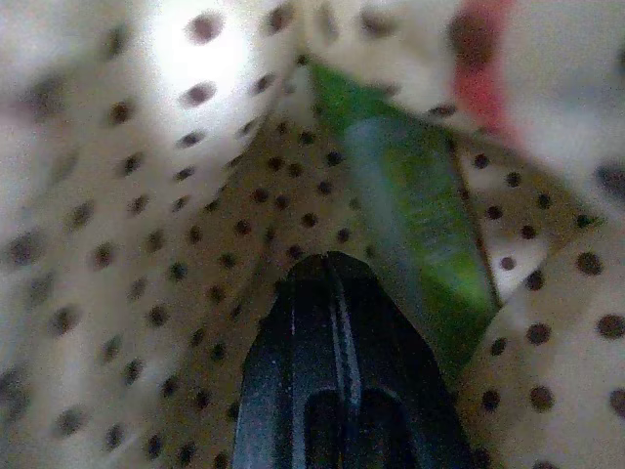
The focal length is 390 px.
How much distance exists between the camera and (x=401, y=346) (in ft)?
0.217

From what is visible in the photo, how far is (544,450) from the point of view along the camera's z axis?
0.227ft

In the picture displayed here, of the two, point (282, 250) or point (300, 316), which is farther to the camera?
point (282, 250)

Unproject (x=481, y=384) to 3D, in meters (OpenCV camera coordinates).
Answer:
(0.038, 0.033, 0.083)

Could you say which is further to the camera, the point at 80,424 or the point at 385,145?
the point at 385,145

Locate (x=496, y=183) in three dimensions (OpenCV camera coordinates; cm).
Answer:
(4.9, -1.3, 9.8)

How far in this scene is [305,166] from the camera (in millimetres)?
100

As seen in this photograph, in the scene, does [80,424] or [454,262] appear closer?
[80,424]

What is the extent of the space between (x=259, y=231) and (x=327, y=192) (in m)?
0.021

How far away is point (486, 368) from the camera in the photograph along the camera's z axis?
84 mm

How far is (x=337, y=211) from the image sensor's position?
10.3 cm

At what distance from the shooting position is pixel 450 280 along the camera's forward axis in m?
0.093

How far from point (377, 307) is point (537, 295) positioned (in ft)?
0.136

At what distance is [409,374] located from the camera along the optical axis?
62 mm

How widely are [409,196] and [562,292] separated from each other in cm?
3.9

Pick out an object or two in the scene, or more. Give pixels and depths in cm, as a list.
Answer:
- bright green marker [414, 216]: 9.5 cm

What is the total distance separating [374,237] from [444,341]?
3.1 centimetres

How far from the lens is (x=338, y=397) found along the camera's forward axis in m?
0.060
